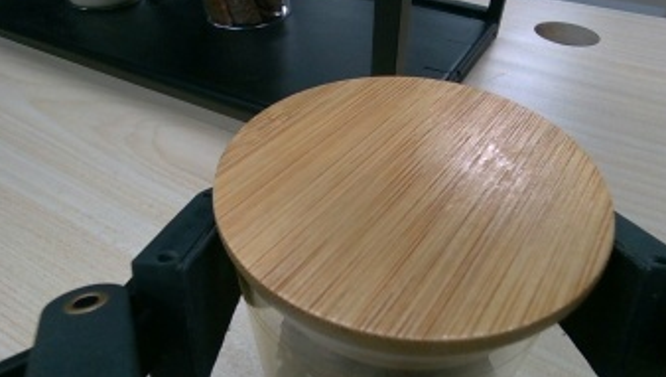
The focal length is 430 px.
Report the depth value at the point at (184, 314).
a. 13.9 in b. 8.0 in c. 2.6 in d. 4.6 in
c
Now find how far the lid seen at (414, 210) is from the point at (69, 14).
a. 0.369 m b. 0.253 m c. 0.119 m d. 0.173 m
a
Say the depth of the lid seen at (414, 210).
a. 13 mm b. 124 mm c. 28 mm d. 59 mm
d
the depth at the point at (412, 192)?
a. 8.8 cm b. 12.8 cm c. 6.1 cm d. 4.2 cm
c
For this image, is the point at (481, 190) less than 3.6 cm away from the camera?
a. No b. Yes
a
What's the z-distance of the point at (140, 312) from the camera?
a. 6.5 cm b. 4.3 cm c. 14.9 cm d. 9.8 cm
a
